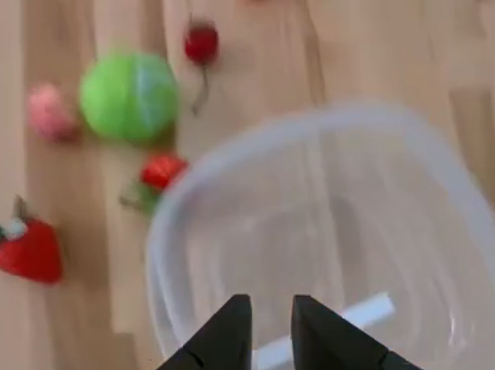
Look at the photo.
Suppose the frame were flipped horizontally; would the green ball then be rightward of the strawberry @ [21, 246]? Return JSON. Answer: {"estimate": "no"}
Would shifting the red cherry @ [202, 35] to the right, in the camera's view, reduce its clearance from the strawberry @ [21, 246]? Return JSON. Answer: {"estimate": "no"}
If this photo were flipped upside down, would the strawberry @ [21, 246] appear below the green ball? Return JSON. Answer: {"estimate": "no"}
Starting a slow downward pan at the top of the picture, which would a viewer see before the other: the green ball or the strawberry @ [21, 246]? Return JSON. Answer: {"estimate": "the green ball"}
